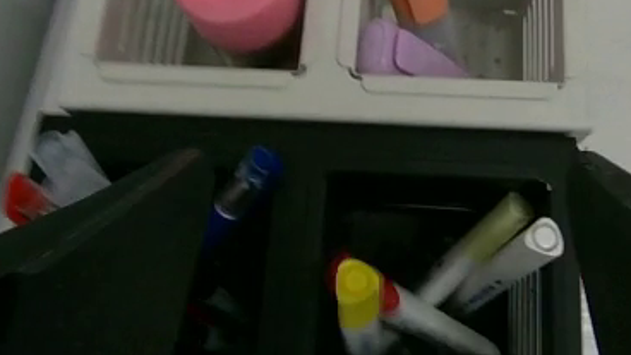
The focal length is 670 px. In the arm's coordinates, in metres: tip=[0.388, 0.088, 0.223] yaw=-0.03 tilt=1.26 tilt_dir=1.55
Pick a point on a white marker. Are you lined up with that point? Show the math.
White marker: at (523, 258)
Spot straight below the gripper: (402, 270)
Offset right in the picture: about 0.041 m
Offset up in the picture: about -0.011 m
Picture right, in the arm's axes = (cos(yaw), sin(yaw)) = (cos(-0.03), sin(-0.03)) = (1.000, -0.030)
Picture up, in the arm's axes = (-sin(yaw), cos(yaw)) = (0.030, 1.000)
Move = offset right * picture right + offset up * picture up = 0.041 * (1.000, -0.030) + (-0.011) * (0.030, 1.000) = (0.041, -0.012) m
Target = tip + move = (0.388, 0.088) + (0.041, -0.012) = (0.429, 0.076) m
Length of the move = sqrt(0.041^2 + (-0.012)^2) = 0.043 m
Lined up (within 0.02 m)? 0.043 >= 0.02, so no
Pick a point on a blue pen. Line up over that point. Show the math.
Blue pen: at (246, 184)
Spot straight below the gripper: (402, 270)
Offset right in the picture: about -0.047 m
Offset up in the picture: about 0.012 m
Picture right, in the arm's axes = (cos(yaw), sin(yaw)) = (cos(-0.03), sin(-0.03)) = (1.000, -0.030)
Picture up, in the arm's axes = (-sin(yaw), cos(yaw)) = (0.030, 1.000)
Move = offset right * picture right + offset up * picture up = -0.047 * (1.000, -0.030) + 0.012 * (0.030, 1.000) = (-0.047, 0.013) m
Target = tip + move = (0.388, 0.088) + (-0.047, 0.013) = (0.341, 0.101) m
Length of the move = sqrt((-0.047)^2 + 0.013^2) = 0.049 m
Lined up to begin with (within 0.02 m)? 0.049 >= 0.02, so no
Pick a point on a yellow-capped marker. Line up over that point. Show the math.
Yellow-capped marker: at (357, 297)
Spot straight below the gripper: (402, 270)
Offset right in the picture: about -0.010 m
Offset up in the picture: about -0.023 m
Picture right, in the arm's axes = (cos(yaw), sin(yaw)) = (cos(-0.03), sin(-0.03)) = (1.000, -0.030)
Picture up, in the arm's axes = (-sin(yaw), cos(yaw)) = (0.030, 1.000)
Move = offset right * picture right + offset up * picture up = -0.010 * (1.000, -0.030) + (-0.023) * (0.030, 1.000) = (-0.011, -0.023) m
Target = tip + move = (0.388, 0.088) + (-0.011, -0.023) = (0.377, 0.065) m
Length of the move = sqrt((-0.011)^2 + (-0.023)^2) = 0.025 m
Lined up to begin with (within 0.02 m)? 0.025 >= 0.02, so no
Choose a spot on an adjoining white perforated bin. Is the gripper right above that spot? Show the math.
Adjoining white perforated bin: at (342, 81)
Spot straight below the gripper: (402, 270)
Offset right in the picture: about -0.018 m
Offset up in the picture: about 0.049 m
Picture right, in the arm's axes = (cos(yaw), sin(yaw)) = (cos(-0.03), sin(-0.03)) = (1.000, -0.030)
Picture up, in the arm's axes = (-sin(yaw), cos(yaw)) = (0.030, 1.000)
Move = offset right * picture right + offset up * picture up = -0.018 * (1.000, -0.030) + 0.049 * (0.030, 1.000) = (-0.017, 0.050) m
Target = tip + move = (0.388, 0.088) + (-0.017, 0.050) = (0.371, 0.138) m
Length of the move = sqrt((-0.017)^2 + 0.050^2) = 0.053 m
Lined up (within 0.02 m)? 0.053 >= 0.02, so no
